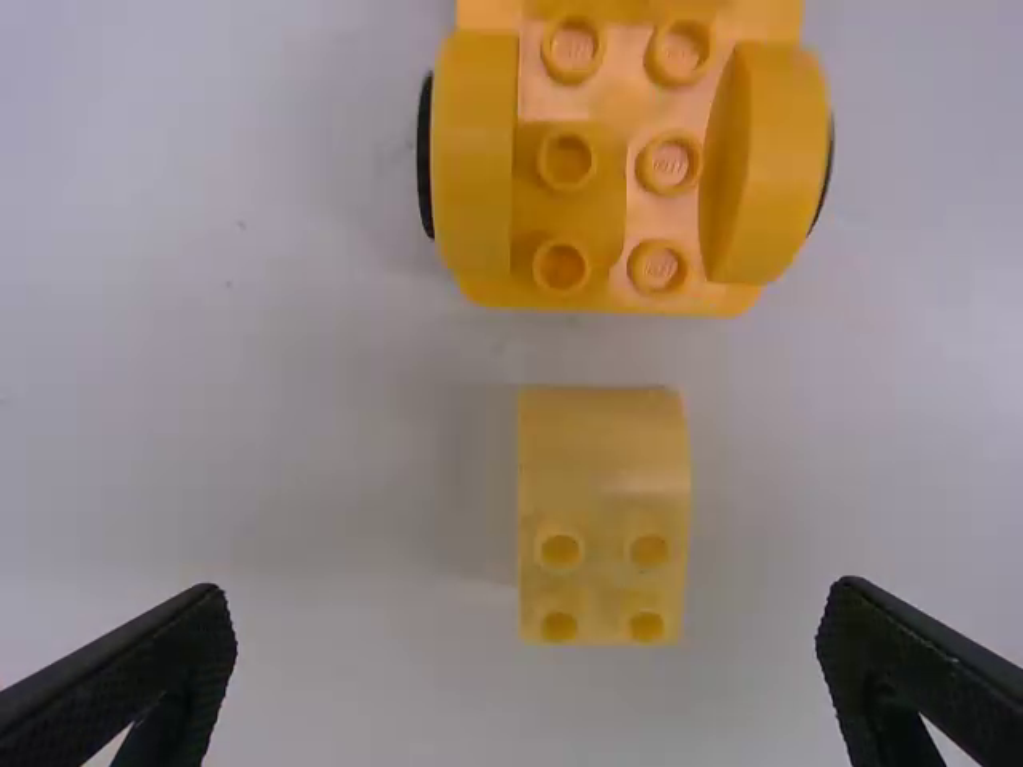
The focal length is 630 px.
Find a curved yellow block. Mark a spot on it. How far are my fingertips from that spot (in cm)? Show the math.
Where the fingertips would meet: pixel (528, 615), depth ≈ 9.5 cm
Curved yellow block: pixel (606, 512), depth ≈ 11.2 cm
Ahead = object depth - fingertip depth = 11.2 - 9.5 = 1.7 cm
Right of the fingertips ≈ 1.4 cm
Down from the fingertips ≈ -1.2 cm
Distance = √(ahead² + right² + down²) = √(1.7² + 1.4² + (-1.2)²) = 2.5 cm
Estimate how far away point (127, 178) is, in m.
0.119
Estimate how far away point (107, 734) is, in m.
0.069
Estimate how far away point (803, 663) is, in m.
0.150
